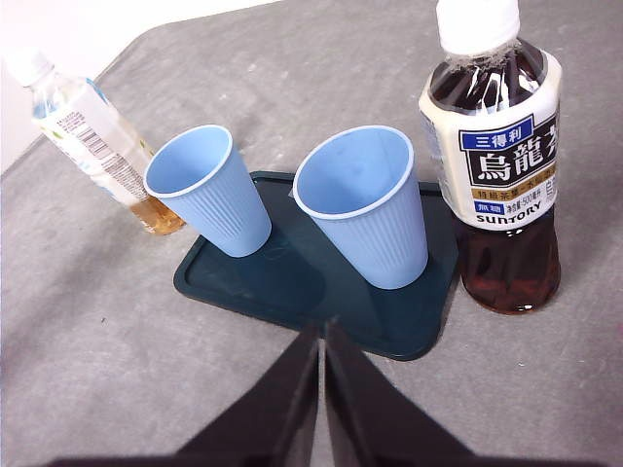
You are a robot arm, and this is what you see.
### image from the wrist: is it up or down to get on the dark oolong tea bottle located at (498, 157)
up

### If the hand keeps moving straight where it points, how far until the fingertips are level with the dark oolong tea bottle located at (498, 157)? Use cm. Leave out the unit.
8.6

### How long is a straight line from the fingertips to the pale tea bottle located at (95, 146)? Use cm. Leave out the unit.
33.7

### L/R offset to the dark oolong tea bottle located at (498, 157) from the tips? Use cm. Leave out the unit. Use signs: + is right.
+7.7

